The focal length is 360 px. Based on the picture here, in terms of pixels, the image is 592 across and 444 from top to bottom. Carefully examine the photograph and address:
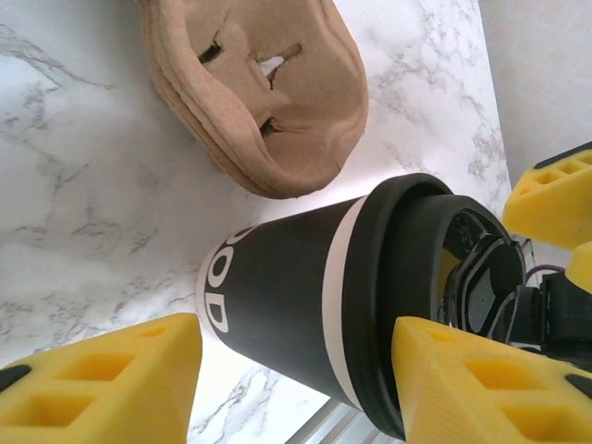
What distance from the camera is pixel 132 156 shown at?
164mm

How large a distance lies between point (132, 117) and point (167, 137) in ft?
0.06

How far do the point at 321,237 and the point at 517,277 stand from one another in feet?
0.27

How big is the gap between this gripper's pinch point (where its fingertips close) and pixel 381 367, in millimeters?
25

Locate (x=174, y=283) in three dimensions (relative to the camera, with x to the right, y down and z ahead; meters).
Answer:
(-0.058, 0.030, 0.173)

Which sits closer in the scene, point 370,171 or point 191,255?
point 191,255

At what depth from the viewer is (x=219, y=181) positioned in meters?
0.20

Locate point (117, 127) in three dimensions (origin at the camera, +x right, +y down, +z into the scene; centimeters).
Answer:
(-7.9, -4.2, 16.0)

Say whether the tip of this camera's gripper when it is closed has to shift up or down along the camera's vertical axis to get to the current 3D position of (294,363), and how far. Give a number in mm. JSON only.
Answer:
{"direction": "down", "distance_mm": 20}

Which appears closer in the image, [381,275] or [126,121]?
[381,275]

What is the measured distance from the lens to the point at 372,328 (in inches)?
3.85

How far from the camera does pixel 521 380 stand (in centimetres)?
6.5

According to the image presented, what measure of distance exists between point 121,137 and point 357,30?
0.23m

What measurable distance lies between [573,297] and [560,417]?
0.36 meters

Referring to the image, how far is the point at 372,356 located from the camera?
9.7cm

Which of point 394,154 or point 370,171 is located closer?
point 370,171

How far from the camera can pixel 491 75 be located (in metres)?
0.63

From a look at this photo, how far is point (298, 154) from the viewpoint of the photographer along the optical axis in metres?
0.18

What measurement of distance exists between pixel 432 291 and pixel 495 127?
564mm

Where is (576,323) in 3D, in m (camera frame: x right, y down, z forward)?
(0.260, 0.095, 0.331)

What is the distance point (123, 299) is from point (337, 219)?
100mm

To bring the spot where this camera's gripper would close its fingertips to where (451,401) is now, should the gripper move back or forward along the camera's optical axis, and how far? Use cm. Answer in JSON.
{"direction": "back", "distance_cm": 3.5}

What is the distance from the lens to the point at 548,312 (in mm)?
357

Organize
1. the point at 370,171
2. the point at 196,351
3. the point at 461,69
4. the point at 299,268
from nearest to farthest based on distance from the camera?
the point at 196,351, the point at 299,268, the point at 370,171, the point at 461,69

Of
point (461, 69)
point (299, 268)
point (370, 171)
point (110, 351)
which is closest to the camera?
point (110, 351)

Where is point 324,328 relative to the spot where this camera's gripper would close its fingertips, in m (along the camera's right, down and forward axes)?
(0.008, 0.003, 0.014)

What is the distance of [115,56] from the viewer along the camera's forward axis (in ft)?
0.53
